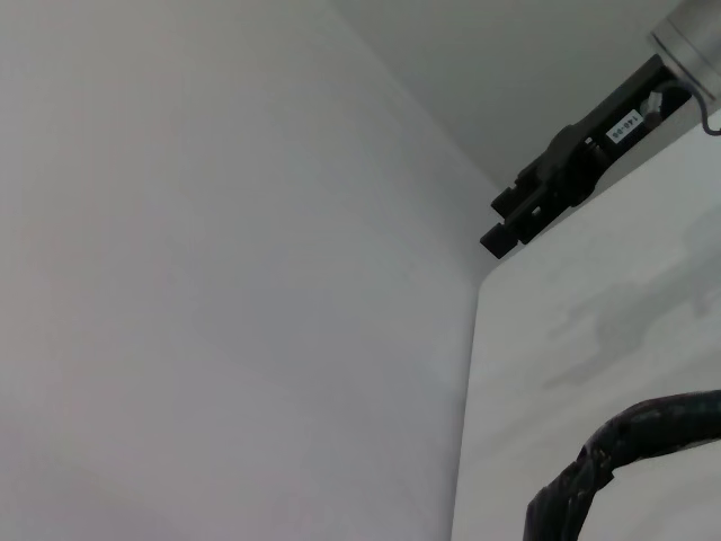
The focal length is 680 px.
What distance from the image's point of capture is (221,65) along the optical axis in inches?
23.81

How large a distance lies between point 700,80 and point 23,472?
41.8cm

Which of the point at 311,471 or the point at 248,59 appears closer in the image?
the point at 311,471

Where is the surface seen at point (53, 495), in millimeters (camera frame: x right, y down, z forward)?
(-135, 101, 314)

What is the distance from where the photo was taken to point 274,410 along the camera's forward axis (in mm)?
447

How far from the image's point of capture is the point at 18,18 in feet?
1.465

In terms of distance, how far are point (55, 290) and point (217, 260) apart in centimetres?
12.8

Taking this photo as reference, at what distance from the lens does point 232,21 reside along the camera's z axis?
25.71 inches

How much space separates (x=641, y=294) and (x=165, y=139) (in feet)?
1.246

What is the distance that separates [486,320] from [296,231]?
0.809 feet

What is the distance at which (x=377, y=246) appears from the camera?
0.661 meters

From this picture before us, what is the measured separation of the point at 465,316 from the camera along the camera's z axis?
728 millimetres

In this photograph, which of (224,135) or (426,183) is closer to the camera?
(224,135)

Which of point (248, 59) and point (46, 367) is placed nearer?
point (46, 367)

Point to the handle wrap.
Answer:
[619,451]

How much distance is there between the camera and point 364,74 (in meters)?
0.808

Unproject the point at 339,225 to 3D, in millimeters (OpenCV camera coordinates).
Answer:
(-12, -43, 625)

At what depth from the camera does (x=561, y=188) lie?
482 mm
